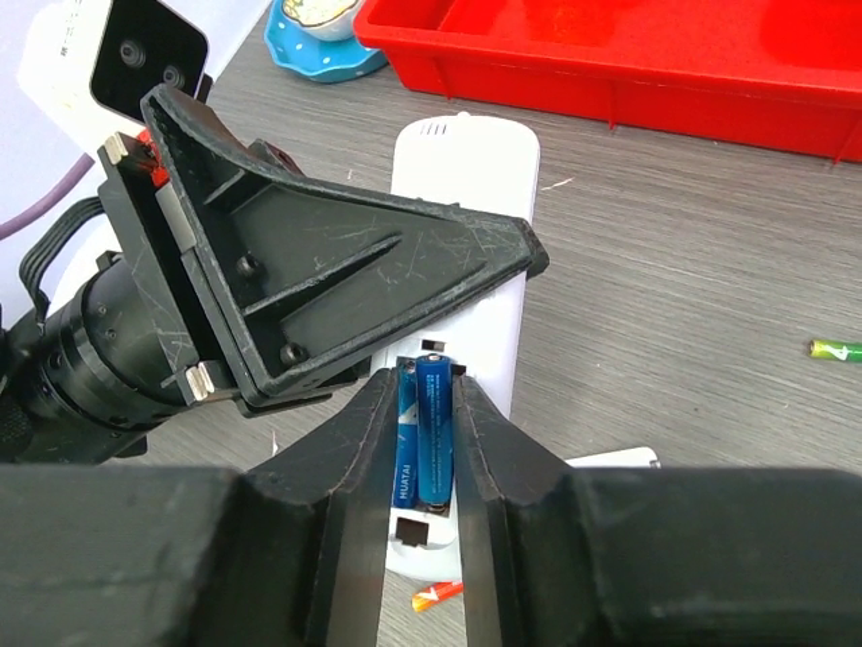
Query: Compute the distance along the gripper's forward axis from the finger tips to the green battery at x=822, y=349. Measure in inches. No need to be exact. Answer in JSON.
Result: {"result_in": 4}
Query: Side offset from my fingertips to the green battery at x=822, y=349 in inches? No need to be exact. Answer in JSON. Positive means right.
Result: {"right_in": 9}
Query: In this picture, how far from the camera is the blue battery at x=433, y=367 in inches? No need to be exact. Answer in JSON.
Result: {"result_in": 6}
